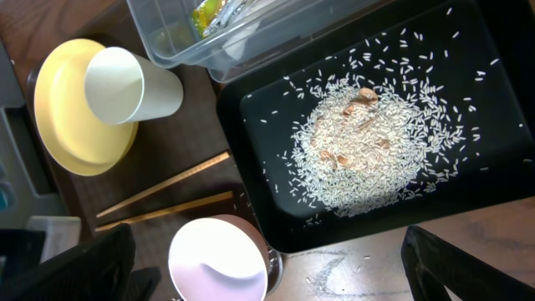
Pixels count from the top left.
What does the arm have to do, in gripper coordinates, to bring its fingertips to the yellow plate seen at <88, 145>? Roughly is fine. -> left: 259 millimetres, down: 86 millimetres and forward: 285 millimetres
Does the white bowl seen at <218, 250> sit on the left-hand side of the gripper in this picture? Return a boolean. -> true
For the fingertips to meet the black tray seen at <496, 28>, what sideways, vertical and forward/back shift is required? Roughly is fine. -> right: 199 millimetres, up: 69 millimetres and forward: 184 millimetres
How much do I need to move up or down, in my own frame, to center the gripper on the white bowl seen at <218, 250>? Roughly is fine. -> down: 185 millimetres
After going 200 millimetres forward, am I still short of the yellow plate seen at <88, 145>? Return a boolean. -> true
